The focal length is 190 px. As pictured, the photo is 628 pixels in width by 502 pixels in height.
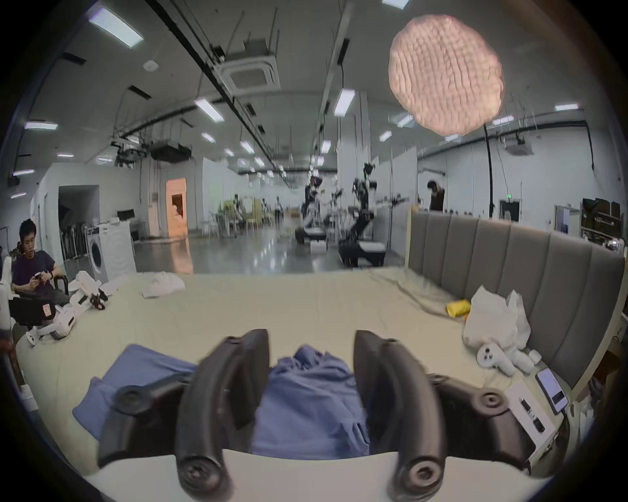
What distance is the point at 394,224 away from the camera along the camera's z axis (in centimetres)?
320.1

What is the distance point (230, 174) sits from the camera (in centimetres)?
634.7

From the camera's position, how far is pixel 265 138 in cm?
645.7

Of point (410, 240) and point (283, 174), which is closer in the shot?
point (410, 240)

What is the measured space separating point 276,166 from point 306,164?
1282 mm

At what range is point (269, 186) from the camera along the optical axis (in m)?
6.764

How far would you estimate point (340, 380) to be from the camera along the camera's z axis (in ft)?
1.077

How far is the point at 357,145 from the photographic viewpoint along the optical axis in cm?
532.9

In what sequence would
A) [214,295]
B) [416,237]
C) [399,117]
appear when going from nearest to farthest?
1. [214,295]
2. [416,237]
3. [399,117]

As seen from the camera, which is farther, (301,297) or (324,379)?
(301,297)

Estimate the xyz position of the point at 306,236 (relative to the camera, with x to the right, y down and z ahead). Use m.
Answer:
(-0.172, -0.326, 4.022)

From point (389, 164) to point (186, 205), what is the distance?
22.232 ft

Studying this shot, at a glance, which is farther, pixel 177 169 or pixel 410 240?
pixel 177 169

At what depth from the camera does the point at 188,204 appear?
5.811 metres

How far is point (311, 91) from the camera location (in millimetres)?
4398

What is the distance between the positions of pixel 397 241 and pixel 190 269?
3595mm

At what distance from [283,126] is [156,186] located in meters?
5.480

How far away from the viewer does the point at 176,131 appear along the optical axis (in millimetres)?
4539

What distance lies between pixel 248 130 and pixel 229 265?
4.716 metres

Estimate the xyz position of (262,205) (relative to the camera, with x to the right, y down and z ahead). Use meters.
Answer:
(-1.902, -1.705, 6.574)

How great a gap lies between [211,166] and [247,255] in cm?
483.4

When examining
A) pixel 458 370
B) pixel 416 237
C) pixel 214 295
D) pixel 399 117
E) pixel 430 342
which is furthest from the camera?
pixel 399 117

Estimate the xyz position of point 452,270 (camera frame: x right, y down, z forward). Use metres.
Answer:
(0.604, 0.085, 0.666)
